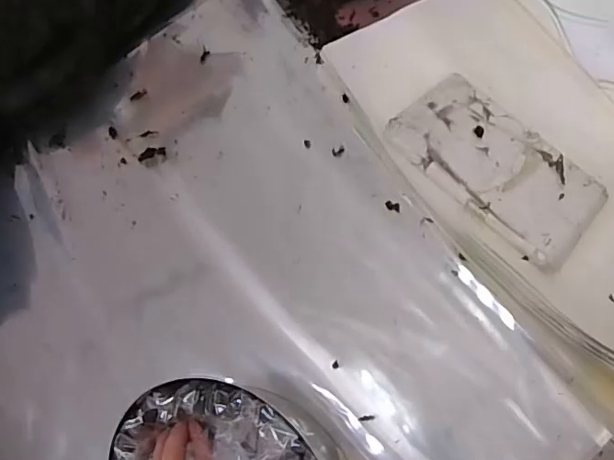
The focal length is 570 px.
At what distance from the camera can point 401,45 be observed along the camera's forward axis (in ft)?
1.770

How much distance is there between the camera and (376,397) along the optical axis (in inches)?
17.65

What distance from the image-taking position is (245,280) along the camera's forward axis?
1.656 feet

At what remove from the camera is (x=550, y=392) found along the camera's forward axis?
1.378 ft

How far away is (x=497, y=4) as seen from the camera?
1.800 feet

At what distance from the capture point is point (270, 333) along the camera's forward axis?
0.485 m

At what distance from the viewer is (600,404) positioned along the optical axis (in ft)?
1.328

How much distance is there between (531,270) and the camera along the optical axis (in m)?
0.441
